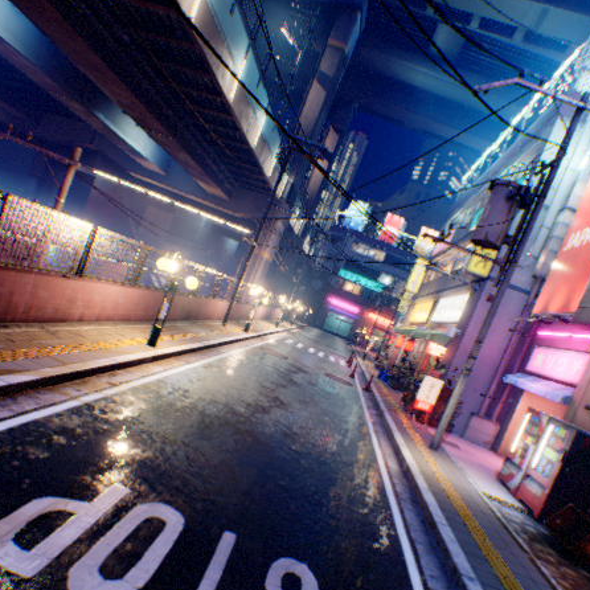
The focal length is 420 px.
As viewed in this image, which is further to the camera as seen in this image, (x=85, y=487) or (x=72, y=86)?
(x=72, y=86)

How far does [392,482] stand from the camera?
783cm

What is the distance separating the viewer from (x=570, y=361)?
11857 mm

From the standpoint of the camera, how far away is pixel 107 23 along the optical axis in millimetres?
16412

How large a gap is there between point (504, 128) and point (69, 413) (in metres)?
48.2

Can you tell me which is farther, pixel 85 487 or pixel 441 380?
pixel 441 380

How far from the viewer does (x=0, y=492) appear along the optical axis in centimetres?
371

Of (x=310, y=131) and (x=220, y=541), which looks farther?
(x=310, y=131)

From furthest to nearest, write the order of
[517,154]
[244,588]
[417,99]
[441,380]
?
[417,99], [517,154], [441,380], [244,588]

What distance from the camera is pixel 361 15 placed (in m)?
35.5

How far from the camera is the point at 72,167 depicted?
11.5 meters

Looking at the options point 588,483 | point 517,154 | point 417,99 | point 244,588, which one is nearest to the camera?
point 244,588

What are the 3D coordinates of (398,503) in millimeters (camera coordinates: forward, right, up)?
(6874, 1799, -3628)

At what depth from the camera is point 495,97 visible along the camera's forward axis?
37.4m

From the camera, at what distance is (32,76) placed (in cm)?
2277

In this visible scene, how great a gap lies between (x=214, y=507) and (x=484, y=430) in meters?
12.8

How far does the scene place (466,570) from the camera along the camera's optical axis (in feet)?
16.1

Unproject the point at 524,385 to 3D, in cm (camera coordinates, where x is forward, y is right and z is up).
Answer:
(1277, 721, -290)

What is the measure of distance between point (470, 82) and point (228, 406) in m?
38.7

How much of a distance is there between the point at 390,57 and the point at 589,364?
117 feet

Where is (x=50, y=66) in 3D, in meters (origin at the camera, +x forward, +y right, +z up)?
(21.63, -11.33, 10.40)

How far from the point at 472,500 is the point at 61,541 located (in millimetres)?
7373

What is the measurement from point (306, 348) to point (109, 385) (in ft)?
67.1
